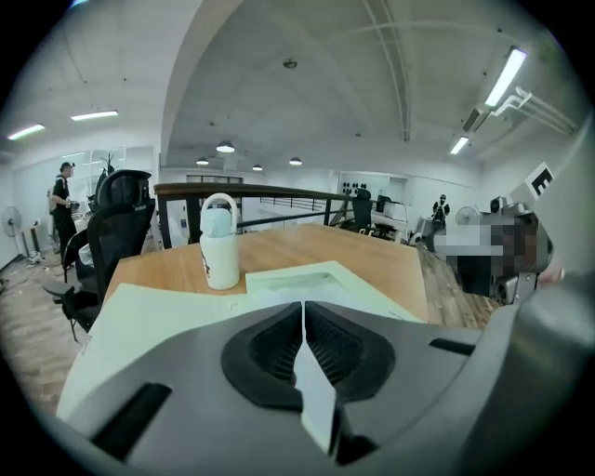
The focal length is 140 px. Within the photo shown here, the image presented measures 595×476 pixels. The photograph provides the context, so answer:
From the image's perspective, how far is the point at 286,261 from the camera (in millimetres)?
478

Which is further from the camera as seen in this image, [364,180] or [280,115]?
[364,180]

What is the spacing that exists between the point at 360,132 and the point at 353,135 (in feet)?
0.918

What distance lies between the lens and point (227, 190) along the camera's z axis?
673 mm

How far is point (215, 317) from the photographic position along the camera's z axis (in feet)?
0.729

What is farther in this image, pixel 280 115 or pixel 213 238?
pixel 280 115

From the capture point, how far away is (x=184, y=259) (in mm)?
403

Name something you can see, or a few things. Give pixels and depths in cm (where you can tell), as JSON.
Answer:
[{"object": "bottle", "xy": [218, 244], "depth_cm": 27.4}, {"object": "sheet", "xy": [316, 410]}]

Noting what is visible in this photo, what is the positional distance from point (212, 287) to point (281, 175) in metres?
6.610

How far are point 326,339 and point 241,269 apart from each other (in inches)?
14.89

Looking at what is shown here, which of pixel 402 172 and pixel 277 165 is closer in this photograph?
pixel 402 172

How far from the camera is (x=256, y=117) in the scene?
322.7cm

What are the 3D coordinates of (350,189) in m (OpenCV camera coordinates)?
(2.188, -2.012, 5.648)

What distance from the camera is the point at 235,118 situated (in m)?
3.058

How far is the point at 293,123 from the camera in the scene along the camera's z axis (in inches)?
144.61

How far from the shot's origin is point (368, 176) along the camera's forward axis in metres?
5.162

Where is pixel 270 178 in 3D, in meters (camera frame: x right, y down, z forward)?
(-1.364, -2.722, 6.330)

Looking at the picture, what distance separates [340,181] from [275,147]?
10.059ft
